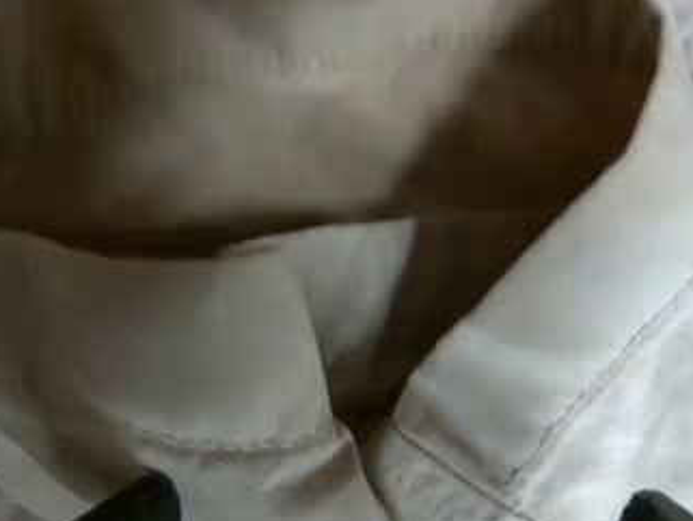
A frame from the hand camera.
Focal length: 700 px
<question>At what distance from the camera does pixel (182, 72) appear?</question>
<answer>14.3 cm</answer>
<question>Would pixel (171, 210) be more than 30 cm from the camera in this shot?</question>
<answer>no</answer>
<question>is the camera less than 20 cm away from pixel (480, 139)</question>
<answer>yes</answer>
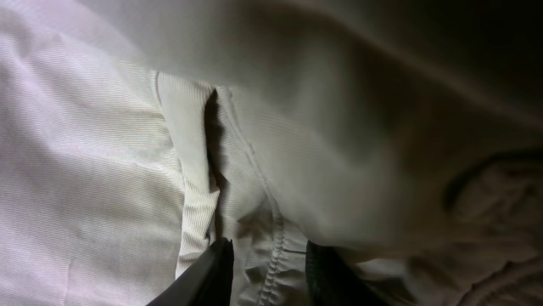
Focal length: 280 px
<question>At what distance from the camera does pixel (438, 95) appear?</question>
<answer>7.4 cm</answer>
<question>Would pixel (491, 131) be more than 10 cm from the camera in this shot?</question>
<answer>no</answer>
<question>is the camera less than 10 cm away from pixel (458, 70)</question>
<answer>yes</answer>
